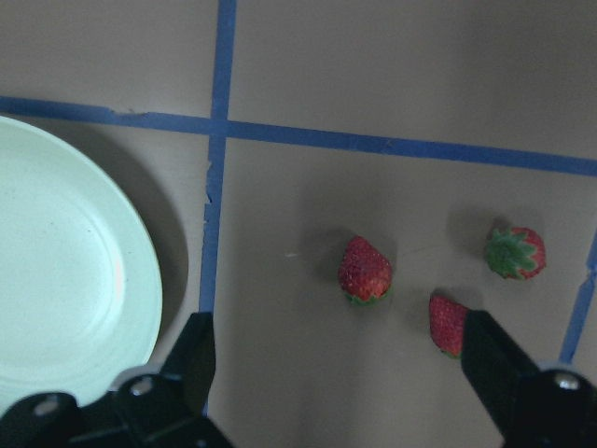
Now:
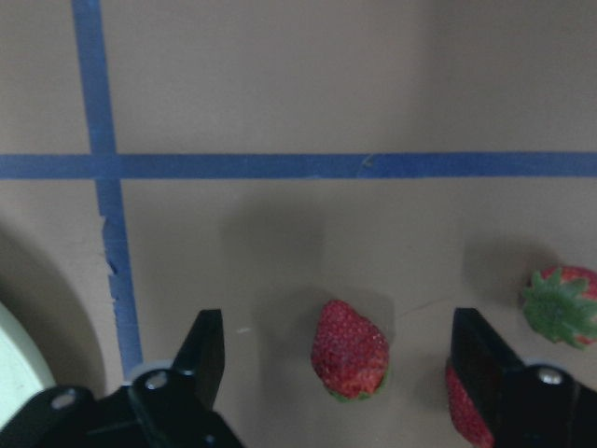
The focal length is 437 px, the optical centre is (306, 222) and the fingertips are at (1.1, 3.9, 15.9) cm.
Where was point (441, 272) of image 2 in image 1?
[432, 226]
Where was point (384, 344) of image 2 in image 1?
[389, 266]
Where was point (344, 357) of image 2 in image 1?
[362, 268]
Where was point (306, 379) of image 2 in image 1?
[331, 291]
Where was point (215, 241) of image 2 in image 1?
[282, 187]
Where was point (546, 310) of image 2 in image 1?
[499, 252]
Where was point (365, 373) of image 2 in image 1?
[375, 281]
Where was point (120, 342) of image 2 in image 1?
[203, 254]
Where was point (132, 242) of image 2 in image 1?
[226, 181]
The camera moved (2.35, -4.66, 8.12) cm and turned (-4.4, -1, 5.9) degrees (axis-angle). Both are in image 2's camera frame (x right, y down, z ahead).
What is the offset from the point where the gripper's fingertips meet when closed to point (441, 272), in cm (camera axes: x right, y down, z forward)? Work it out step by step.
Match in image 1: (432, 226)
Lens distortion: small
Corrected for the turn = (432, 226) rotated by (4.4, 1, -5.9) degrees = (439, 179)
Disparity in y = 179 - 272 = -93 px
Pixels from centre = 179 - 222 = -43 px
Depth = (focal length · move down - pixels from centre · move ahead) / disparity = (437 · (-4.66) - (-43) · 8.12) / (-93) = (-2036.42 - (-349.16)) / (-93) = -1687.26 / (-93) = 18.1 cm
Right of the camera = (x - centre x) · depth / focal length = (441 - 306) · 18.1 / 437 = 5.6 cm
Down from the camera = (y - centre y) · depth / focal length = (272 - 222) · 18.1 / 437 = 2.1 cm
Offset = (right, down, depth) - fingertips = (5.6, 2.1, 18.1) - (1.1, 3.9, 15.9) = (4.5, -1.8, 2.2) cm
Between the fingers? no
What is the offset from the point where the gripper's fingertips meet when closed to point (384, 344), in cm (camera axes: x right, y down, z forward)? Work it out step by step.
Match in image 1: (389, 266)
Lens distortion: small
Corrected for the turn = (389, 266) rotated by (4.4, 1, -5.9) degrees = (399, 223)
Disparity in y = 223 - 344 = -121 px
Pixels from centre = 223 - 222 = 1 px
Depth = (focal length · move down - pixels from centre · move ahead) / disparity = (437 · (-4.66) - 1 · 8.12) / (-121) = (-2036.42 - 8.12) / (-121) = -2044.54 / (-121) = 16.9 cm
Right of the camera = (x - centre x) · depth / focal length = (384 - 306) · 16.9 / 437 = 3.0 cm
Down from the camera = (y - centre y) · depth / focal length = (344 - 222) · 16.9 / 437 = 4.7 cm
Offset = (right, down, depth) - fingertips = (3.0, 4.7, 16.9) - (1.1, 3.9, 15.9) = (1.9, 0.8, 1.0) cm
Between the fingers? maybe
